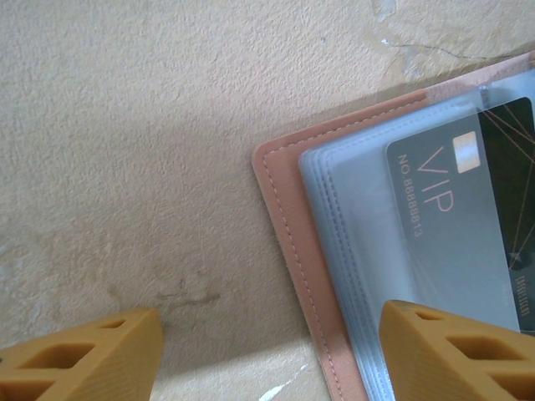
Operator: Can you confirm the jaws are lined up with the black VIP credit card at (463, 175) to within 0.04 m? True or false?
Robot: false
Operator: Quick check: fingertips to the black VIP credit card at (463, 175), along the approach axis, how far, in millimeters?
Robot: 26 mm
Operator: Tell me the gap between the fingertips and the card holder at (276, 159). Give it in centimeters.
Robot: 4.6 cm
